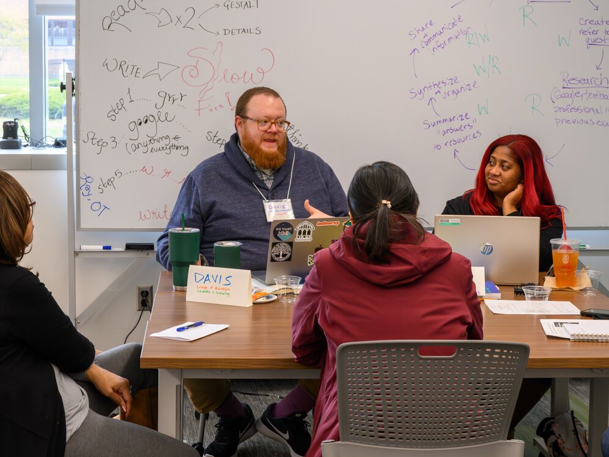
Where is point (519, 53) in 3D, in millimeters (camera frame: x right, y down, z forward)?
(993, -805, 3853)

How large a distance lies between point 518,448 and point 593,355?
427 millimetres

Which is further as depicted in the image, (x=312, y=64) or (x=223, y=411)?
(x=312, y=64)

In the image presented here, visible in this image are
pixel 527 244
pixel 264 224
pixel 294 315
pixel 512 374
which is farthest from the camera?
pixel 264 224

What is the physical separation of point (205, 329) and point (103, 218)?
173 cm

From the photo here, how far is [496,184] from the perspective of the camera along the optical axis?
328 cm

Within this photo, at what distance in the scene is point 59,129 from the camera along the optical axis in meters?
4.28

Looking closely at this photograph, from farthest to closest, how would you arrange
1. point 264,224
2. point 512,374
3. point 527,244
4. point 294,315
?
1. point 264,224
2. point 527,244
3. point 294,315
4. point 512,374

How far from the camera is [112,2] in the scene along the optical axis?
12.1ft

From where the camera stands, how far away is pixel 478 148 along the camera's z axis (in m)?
3.92

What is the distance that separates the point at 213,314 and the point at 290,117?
62.3 inches

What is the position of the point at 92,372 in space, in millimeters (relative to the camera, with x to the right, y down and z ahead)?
(-545, 371, 2215)

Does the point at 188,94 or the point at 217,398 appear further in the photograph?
the point at 188,94

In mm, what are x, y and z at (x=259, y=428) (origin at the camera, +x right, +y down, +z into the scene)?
(-167, 740, 3176)

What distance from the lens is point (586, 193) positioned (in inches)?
156

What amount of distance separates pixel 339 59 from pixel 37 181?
5.01 ft

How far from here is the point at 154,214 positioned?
3837mm

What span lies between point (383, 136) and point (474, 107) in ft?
1.45

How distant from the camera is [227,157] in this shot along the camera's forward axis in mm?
3423

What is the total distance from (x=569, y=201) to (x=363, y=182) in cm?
223

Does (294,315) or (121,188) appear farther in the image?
(121,188)

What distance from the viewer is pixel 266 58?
377 cm

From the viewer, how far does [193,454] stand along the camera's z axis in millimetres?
2217
